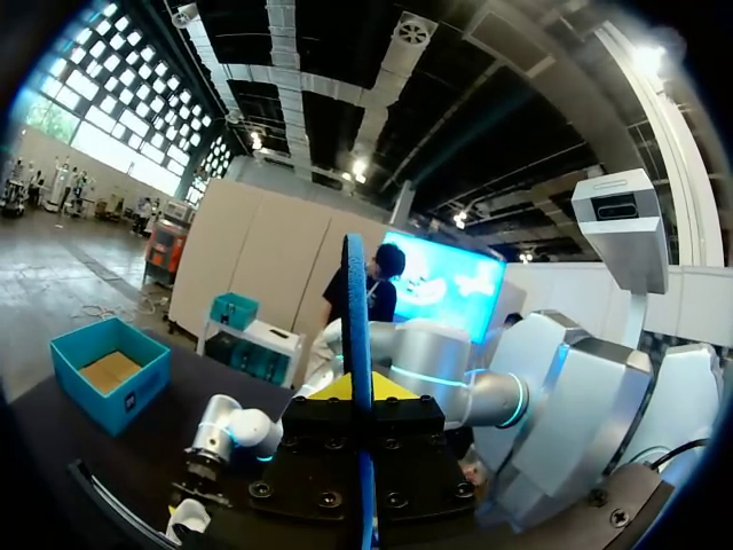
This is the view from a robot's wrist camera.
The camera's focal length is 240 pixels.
Compute the depth of the spot at (486, 386) in camera coordinates. Use feet. -> About 1.2 feet from the camera.
Could you figure out which of the spot at (194, 322) and the spot at (432, 299) is farther away? -> The spot at (194, 322) is deeper.
Does the spot at (278, 270) appear closer to the camera than the spot at (487, 413) in this picture? (yes/no) -> No
Estimate the camera's range to the spot at (260, 304). Use feet. -> The camera is 7.1 feet from the spot at (260, 304).
the spot at (503, 296) further than 4 feet from cam
(yes/no) -> Yes
how far is the spot at (278, 270) from the spot at (503, 296) in real life
Use feet. -> That's roughly 7.8 feet.
